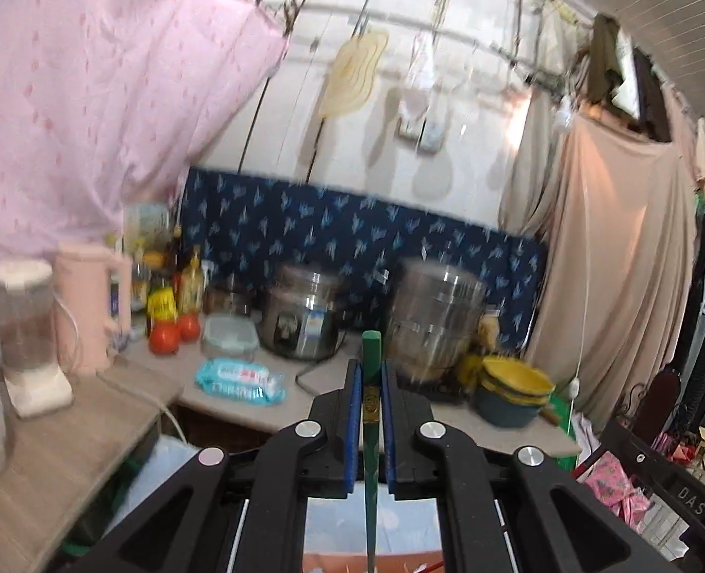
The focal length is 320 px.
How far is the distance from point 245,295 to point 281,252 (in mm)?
207

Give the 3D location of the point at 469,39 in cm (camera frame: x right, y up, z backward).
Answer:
(50.6, 110.9, -102.8)

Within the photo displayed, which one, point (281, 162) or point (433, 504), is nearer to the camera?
point (433, 504)

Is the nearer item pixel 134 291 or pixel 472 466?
pixel 472 466

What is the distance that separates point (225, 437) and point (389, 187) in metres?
1.02

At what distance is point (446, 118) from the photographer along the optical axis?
3.745ft

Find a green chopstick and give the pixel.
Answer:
(370, 471)

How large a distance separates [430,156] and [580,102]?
755mm

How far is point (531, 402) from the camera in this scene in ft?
2.29

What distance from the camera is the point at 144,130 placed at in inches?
28.13

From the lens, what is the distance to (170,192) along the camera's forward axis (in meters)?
1.01

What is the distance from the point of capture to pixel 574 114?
911mm

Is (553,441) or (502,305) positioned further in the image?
(502,305)

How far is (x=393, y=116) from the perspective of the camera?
113.7 cm

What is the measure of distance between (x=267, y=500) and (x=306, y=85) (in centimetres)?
136.5

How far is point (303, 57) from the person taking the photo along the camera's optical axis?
1.07m

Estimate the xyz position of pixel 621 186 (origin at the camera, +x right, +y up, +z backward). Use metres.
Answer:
(1.088, 0.410, -0.892)

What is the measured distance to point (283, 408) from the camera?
2.132 feet
